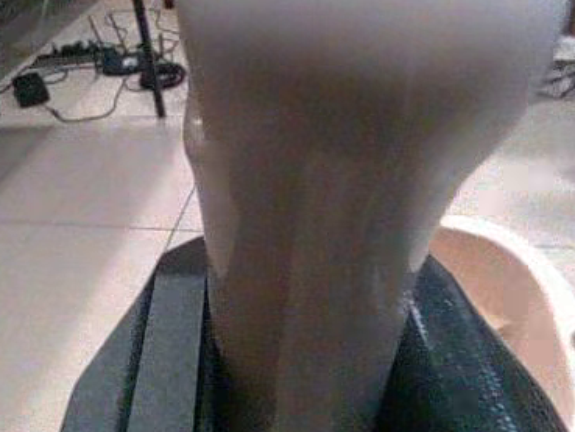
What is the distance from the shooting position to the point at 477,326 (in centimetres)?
7.4

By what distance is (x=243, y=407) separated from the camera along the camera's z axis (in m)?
0.066

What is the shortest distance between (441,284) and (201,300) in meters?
0.030

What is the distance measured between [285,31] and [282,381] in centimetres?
3.3

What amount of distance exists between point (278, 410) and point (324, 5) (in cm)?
4.0

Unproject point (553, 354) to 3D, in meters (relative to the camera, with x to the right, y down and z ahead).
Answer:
(0.188, 0.098, 0.471)

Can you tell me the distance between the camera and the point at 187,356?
6.4 centimetres

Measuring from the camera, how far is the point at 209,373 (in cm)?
6.8

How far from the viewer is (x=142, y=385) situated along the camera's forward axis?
62mm

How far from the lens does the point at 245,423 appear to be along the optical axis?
0.221 feet

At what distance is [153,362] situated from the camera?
0.064 metres

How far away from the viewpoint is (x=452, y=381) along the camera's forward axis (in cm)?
6.5

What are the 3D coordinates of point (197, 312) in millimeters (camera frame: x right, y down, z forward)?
(-10, 10, 68)

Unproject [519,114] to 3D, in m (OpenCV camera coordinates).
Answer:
(0.023, -0.010, 0.065)

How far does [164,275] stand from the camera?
78 millimetres
